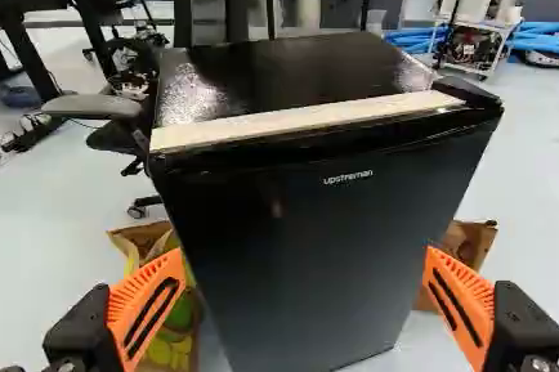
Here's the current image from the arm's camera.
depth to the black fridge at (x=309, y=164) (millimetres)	377
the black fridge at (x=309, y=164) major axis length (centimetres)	84
